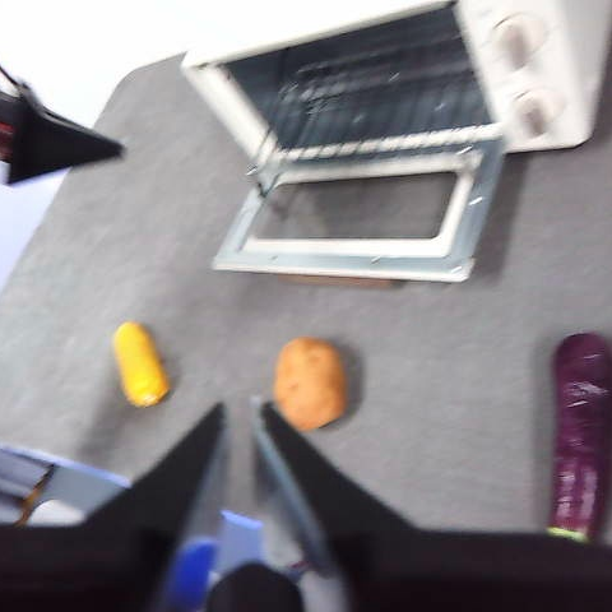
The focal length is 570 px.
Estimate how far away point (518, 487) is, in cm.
42.2
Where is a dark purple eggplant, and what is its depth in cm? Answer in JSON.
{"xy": [580, 426], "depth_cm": 38.5}
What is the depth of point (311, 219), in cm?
68.1
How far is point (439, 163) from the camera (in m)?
0.573
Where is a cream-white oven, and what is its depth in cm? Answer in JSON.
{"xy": [409, 77], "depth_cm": 63.7}
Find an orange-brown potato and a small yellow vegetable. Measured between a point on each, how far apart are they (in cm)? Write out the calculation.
Orange-brown potato: pixel (310, 383), depth ≈ 50.0 cm
Small yellow vegetable: pixel (139, 364), depth ≈ 66.2 cm
Difference across the image ≈ 17.9 cm
Depth difference = 66.2 - 50.0 = 16.2 cm
Total distance = √(difference across the image² + depth difference²) = √(17.9² + 16.2²) = 24.1 cm
